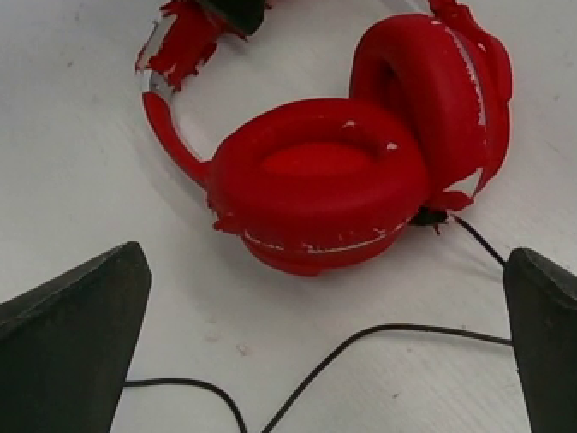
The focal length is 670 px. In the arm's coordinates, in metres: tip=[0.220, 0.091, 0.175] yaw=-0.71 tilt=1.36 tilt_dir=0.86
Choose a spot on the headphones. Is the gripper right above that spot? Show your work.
Headphones: pixel (321, 180)
Where the gripper would land: (342, 394)
Error right in the picture ≈ -0.007 m
Error up in the picture ≈ 0.070 m
Picture right, in the arm's axes = (cos(yaw), sin(yaw)) = (cos(-0.71), sin(-0.71)) = (0.758, -0.652)
Picture up, in the arm's axes = (-sin(yaw), cos(yaw)) = (0.652, 0.758)
Move = error right * picture right + error up * picture up = -0.007 * (0.758, -0.652) + 0.070 * (0.652, 0.758) = (0.040, 0.058) m
Target = tip + move = (0.220, 0.091) + (0.040, 0.058) = (0.260, 0.149) m
Distance to move = sqrt(0.040^2 + 0.058^2) = 0.070 m
Lined up (within 0.02 m)? 0.070 >= 0.02, so no
